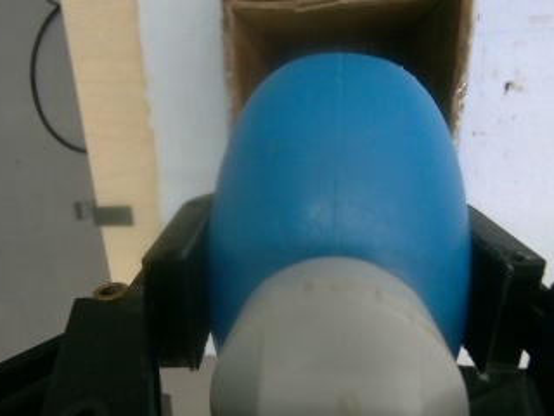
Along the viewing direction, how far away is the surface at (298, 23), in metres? Estimated at 0.181 metres.
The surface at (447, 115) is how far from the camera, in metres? It's 0.158 metres away.
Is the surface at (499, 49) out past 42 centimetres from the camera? No.
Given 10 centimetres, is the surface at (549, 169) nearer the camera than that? No.
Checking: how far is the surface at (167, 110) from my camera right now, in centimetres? The camera is 35.1 centimetres from the surface at (167, 110).
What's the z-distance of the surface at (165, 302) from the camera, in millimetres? 74 millimetres.
